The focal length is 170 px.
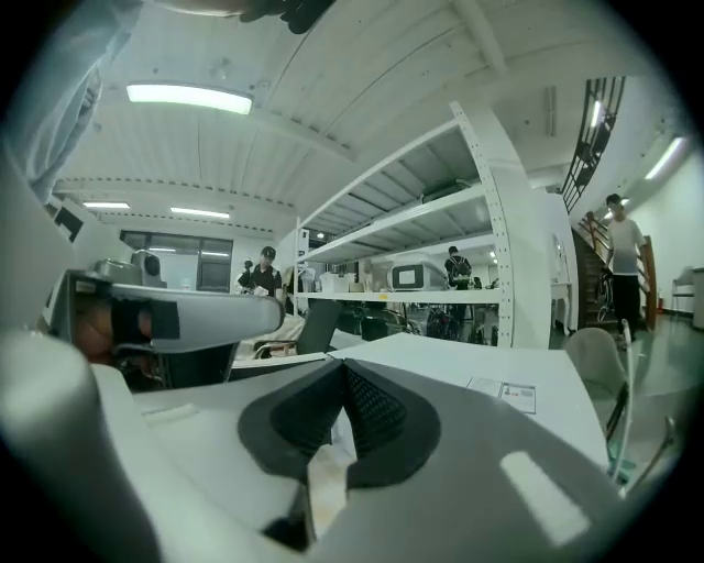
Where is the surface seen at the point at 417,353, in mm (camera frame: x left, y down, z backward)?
(-145, 161, -327)

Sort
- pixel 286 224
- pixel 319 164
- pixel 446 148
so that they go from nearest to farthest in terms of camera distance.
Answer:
pixel 446 148 → pixel 319 164 → pixel 286 224

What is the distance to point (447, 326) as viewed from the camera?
1.609 metres

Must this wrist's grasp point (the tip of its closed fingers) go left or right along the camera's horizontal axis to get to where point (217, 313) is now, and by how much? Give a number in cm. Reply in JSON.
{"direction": "left", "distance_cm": 6.3}

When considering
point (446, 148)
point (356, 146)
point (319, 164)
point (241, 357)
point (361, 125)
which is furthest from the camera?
point (319, 164)

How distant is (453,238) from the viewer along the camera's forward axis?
43.98 inches

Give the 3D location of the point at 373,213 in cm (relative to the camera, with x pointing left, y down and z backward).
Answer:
(-24.1, -68.3, -166.0)

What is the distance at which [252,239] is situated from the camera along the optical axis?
463.3 cm

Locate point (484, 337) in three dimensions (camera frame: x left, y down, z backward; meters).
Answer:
(-1.145, 0.496, -1.150)

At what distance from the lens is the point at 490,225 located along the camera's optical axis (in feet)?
2.777

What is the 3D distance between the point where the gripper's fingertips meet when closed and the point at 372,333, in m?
1.198

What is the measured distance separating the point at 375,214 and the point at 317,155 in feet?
4.211

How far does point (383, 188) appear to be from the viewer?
1.217 metres

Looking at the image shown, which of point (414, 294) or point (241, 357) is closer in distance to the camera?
point (414, 294)

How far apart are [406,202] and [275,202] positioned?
289.1 centimetres

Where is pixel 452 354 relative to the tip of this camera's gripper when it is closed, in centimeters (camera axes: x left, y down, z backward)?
(-22.4, 10.8, -19.6)

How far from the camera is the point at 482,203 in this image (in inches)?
24.90

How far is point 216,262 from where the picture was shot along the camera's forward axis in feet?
13.367

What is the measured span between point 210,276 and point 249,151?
3.882 meters

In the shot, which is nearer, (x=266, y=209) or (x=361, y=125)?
(x=361, y=125)

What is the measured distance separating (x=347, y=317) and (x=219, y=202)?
332.5cm

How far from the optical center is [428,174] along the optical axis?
1.005 metres

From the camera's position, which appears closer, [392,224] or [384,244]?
[392,224]

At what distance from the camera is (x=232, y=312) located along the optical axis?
0.257ft

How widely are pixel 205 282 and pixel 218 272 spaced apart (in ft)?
1.585

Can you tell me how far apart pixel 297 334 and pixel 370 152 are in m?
2.295

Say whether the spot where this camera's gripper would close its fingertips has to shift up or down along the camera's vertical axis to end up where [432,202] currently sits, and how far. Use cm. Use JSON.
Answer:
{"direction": "up", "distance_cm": 40.5}
